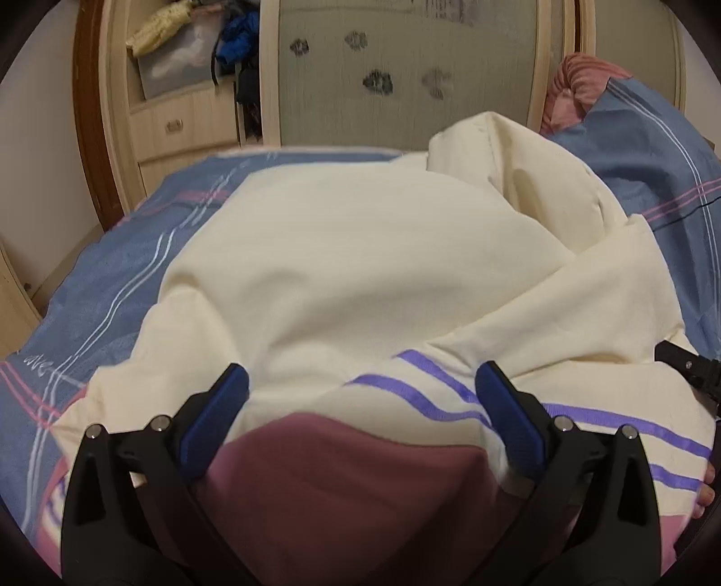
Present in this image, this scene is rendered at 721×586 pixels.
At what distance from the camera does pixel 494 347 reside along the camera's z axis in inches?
4.27

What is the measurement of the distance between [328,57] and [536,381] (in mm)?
779

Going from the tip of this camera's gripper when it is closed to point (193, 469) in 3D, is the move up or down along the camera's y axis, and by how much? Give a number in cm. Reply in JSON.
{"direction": "down", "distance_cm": 1.8}

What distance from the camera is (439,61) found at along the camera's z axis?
0.534 m

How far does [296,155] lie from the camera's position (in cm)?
53.7

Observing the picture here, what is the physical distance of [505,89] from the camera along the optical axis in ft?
1.869

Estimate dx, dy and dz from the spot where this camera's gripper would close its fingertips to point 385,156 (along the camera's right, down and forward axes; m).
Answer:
(0.056, -0.332, 0.443)

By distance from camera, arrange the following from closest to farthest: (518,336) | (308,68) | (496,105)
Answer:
1. (518,336)
2. (308,68)
3. (496,105)

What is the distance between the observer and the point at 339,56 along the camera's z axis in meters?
0.524

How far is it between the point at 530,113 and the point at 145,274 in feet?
3.222

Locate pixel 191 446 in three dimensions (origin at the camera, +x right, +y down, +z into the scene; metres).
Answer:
(-0.048, 0.045, 0.058)

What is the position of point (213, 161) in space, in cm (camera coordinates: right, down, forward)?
(-33.8, -29.0, 52.3)

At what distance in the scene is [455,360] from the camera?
4.33 inches

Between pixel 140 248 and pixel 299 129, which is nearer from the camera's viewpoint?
pixel 140 248

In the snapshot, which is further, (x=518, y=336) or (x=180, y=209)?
(x=180, y=209)

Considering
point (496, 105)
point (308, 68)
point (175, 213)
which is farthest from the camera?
point (496, 105)

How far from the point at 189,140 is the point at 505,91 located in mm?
988

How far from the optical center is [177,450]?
0.177 ft

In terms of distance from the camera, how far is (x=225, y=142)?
2.311 ft

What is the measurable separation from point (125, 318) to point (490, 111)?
3.012 ft

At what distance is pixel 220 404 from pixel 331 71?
2.510 ft

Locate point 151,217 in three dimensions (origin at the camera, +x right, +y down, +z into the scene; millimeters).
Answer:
(-325, -108, 328)

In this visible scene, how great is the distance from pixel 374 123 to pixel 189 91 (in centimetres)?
59.5

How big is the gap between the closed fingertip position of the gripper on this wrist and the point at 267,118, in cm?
73.6

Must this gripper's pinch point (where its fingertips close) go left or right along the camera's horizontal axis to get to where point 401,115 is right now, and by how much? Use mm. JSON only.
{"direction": "right", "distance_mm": 112}

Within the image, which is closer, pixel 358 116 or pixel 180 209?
pixel 180 209

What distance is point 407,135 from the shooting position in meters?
0.690
